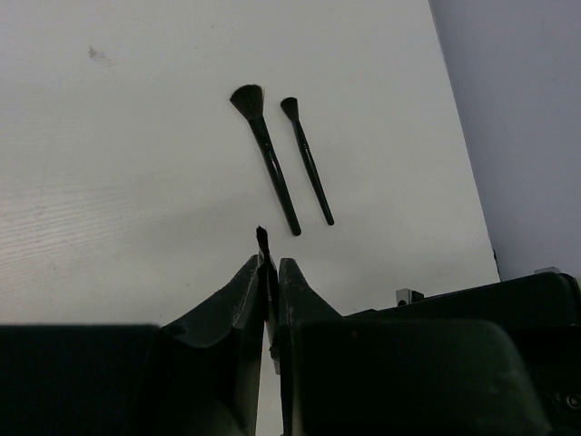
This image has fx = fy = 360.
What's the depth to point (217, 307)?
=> 9.0 centimetres
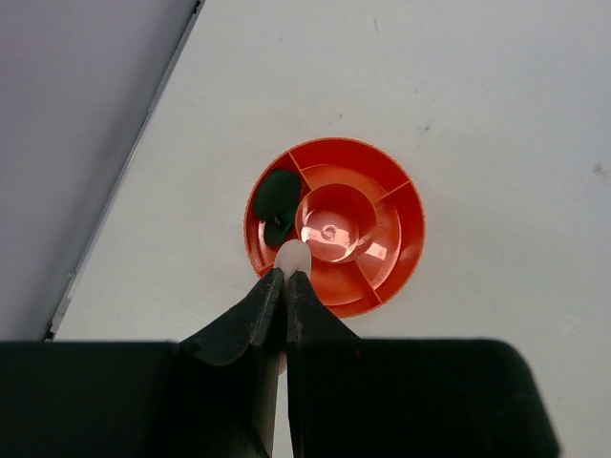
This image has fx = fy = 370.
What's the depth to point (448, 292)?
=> 38.7 centimetres
